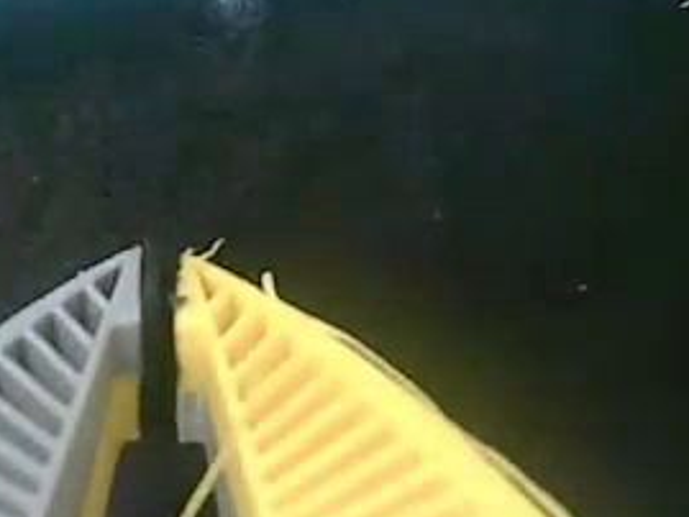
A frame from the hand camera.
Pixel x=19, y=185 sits 14cm from the camera.
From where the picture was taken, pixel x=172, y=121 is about 14cm away.
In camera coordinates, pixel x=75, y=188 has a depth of 14cm.
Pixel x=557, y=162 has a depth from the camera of 14cm.
